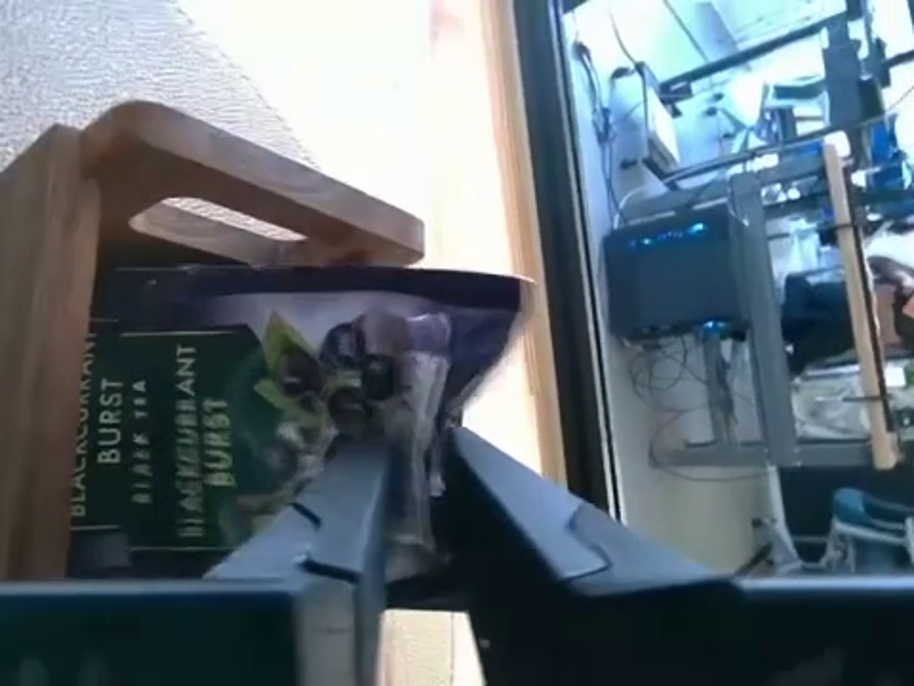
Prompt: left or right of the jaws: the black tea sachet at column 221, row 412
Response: Left

